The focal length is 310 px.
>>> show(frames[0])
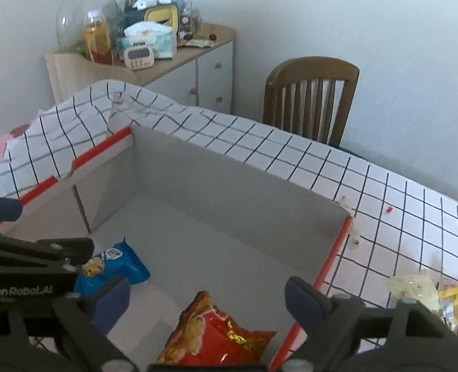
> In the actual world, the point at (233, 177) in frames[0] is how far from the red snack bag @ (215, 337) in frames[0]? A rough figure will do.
I get 7 inches.
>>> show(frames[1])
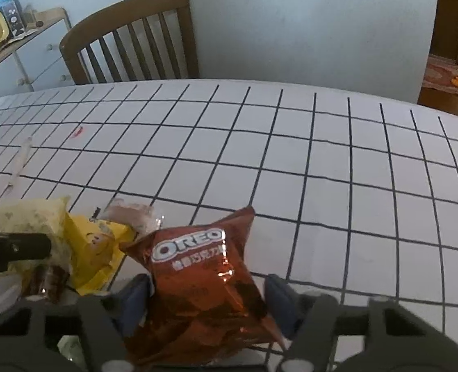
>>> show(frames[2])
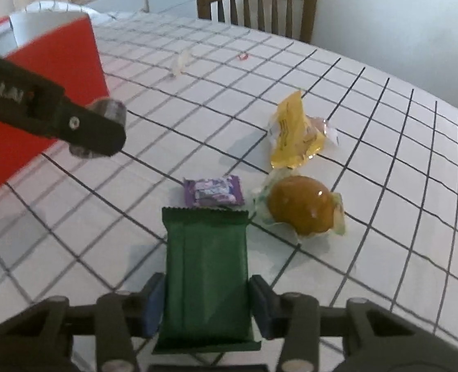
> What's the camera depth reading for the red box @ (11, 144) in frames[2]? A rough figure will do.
That's 9 inches.
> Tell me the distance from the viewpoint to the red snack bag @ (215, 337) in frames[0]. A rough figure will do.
Around 8 inches.
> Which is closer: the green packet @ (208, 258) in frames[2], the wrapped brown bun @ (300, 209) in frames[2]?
The green packet is in front.
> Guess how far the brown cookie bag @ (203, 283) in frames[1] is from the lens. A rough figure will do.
5 inches.
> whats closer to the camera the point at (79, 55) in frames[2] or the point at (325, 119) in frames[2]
The closer one is the point at (79, 55) in frames[2].
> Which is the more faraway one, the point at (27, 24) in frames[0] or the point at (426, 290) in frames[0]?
The point at (27, 24) in frames[0].
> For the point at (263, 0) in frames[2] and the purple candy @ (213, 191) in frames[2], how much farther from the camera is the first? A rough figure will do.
The gap is 26 inches.
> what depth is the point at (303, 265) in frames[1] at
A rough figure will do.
8 inches or so.
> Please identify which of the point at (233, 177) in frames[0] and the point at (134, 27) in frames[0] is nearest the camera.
The point at (233, 177) in frames[0], I think.
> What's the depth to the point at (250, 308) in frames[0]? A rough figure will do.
I'd say 12 inches.
